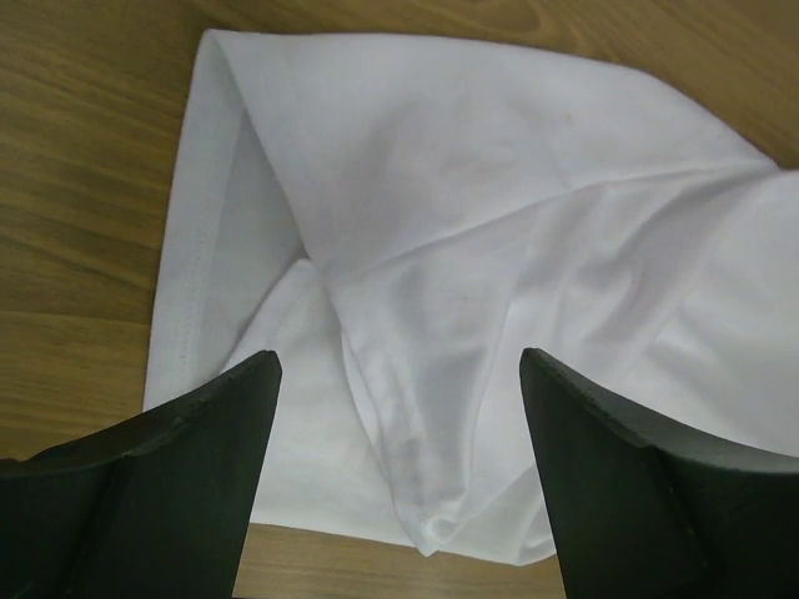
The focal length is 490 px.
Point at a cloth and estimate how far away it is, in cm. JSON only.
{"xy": [403, 211], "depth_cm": 20.8}
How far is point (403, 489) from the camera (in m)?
0.22
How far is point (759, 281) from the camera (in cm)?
27.0
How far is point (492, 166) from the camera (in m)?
0.22
